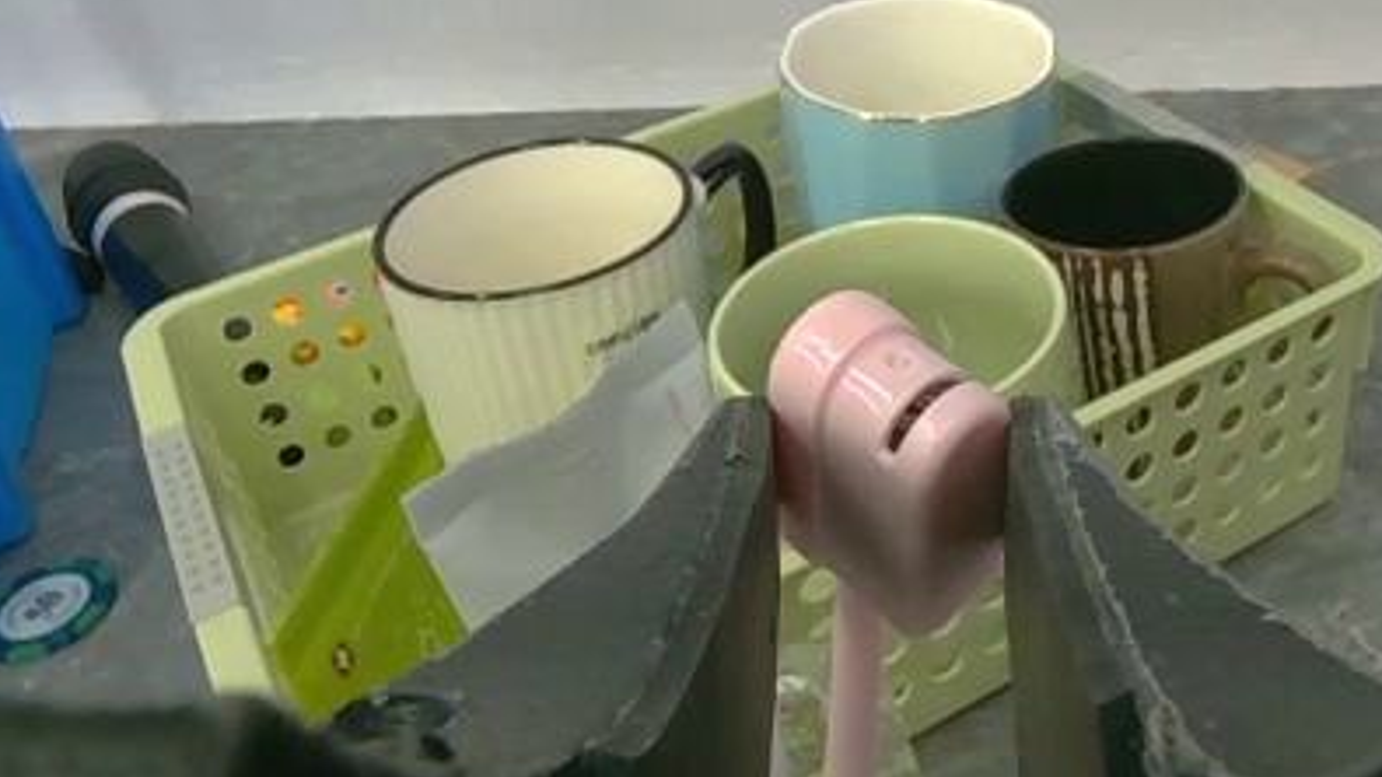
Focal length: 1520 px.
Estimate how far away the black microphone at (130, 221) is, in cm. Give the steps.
Physical span ~ 4.3 cm
Edges: (80, 244), (185, 197)
Span in the image = sqrt((185 - 80)**2 + (244 - 197)**2) = 115 px
Depth = focal length * physical span / span in the image = 1520 * 4.3 / 115 = 56.8 cm
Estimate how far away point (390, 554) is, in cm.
20.1
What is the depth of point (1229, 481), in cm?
39.5
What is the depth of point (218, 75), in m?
0.76
